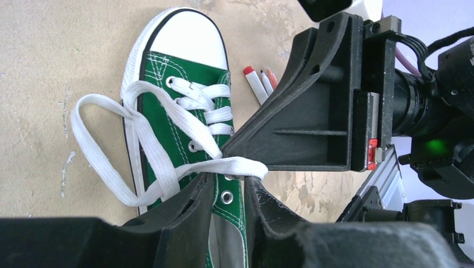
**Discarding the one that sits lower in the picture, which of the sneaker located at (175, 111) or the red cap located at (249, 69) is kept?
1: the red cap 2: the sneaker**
1

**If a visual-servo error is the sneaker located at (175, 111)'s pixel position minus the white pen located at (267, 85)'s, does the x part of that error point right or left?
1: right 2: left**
2

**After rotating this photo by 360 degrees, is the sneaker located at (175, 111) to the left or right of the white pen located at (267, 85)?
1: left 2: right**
1

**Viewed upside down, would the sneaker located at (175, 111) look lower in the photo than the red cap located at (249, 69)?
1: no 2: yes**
1

